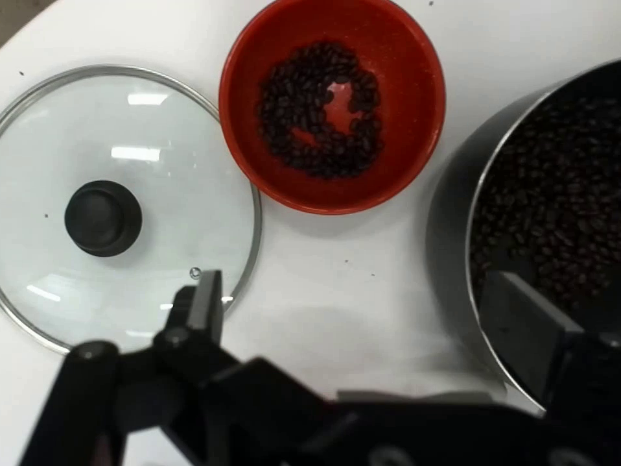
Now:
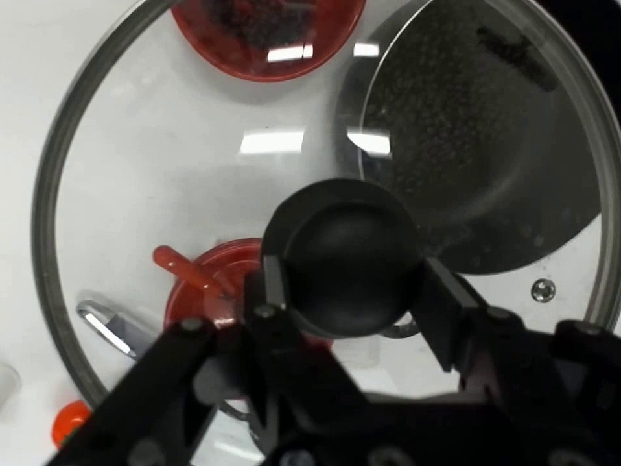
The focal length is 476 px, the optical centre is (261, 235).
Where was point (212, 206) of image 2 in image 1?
[289, 356]
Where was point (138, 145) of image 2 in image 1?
hidden
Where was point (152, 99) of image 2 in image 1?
[217, 243]
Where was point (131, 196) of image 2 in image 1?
hidden
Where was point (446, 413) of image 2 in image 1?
on the gripper
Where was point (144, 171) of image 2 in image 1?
hidden
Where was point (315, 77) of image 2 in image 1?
[395, 203]
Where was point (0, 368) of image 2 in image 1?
out of view
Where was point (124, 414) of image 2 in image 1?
on the gripper
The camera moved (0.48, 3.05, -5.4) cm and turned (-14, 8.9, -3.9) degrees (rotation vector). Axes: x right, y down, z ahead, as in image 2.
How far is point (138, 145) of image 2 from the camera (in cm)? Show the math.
In image 1: hidden, so can't triangulate
Depth ≈ 44.4 cm
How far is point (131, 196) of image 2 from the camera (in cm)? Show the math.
In image 1: hidden, so can't triangulate
Depth ≈ 45.8 cm
